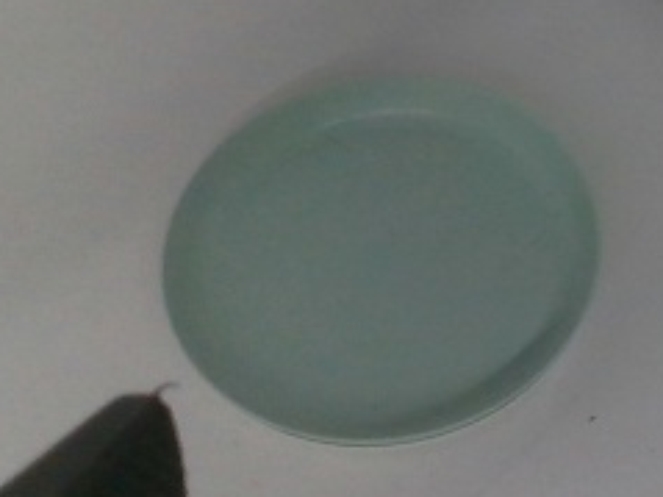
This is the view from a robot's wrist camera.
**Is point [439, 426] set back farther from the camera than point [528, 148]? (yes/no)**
No

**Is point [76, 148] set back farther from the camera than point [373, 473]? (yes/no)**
Yes

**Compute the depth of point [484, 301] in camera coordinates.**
Around 55.3 cm.

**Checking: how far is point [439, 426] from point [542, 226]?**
roughly 11.4 cm

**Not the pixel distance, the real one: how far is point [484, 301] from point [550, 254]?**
Around 3.8 cm, point to point.

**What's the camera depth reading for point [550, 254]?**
Looks like 56.1 cm.

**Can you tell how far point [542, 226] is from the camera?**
The depth is 57.1 cm.

